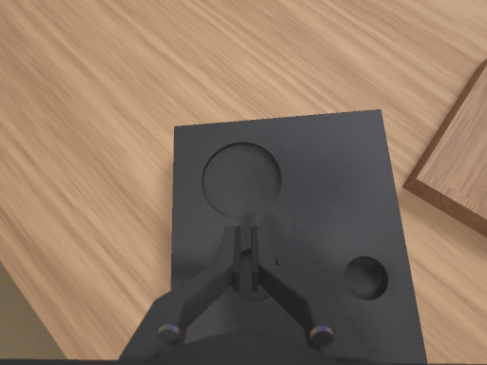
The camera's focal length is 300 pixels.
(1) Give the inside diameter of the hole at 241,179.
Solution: 53 mm
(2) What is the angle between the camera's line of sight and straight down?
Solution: 16 degrees
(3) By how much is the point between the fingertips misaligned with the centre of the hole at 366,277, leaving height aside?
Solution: 70 mm
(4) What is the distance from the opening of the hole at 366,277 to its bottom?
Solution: 12 mm
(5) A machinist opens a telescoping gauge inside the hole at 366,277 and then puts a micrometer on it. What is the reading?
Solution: 25 mm
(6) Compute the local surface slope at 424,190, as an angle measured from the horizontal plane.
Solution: 90 degrees
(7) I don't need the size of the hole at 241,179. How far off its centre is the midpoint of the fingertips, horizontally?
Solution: 41 mm
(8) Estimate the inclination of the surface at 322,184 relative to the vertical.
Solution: 90 degrees
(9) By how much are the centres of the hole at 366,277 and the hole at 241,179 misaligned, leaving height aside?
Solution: 97 mm
